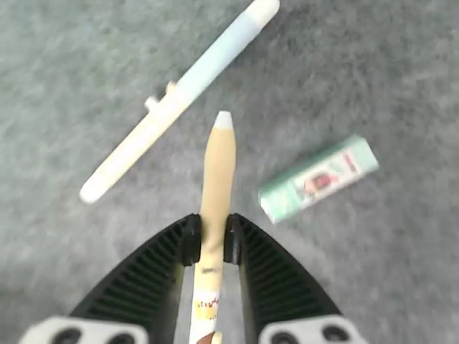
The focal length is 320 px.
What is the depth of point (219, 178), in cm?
12.2
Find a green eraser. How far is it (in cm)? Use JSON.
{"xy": [320, 180], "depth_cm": 16.7}
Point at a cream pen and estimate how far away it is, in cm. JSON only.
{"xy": [218, 168], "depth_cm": 12.1}
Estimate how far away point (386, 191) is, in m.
0.178
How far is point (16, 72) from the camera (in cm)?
17.6
